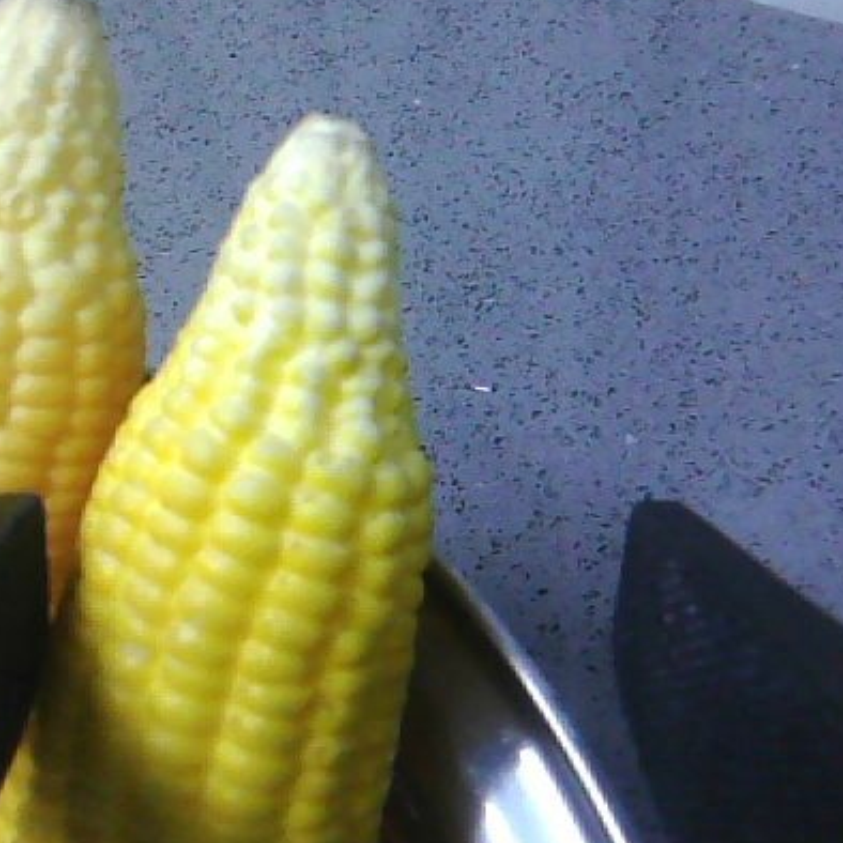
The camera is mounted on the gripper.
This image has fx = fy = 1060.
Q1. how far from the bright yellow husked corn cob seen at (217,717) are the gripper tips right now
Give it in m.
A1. Around 0.021 meters to the bright yellow husked corn cob seen at (217,717).

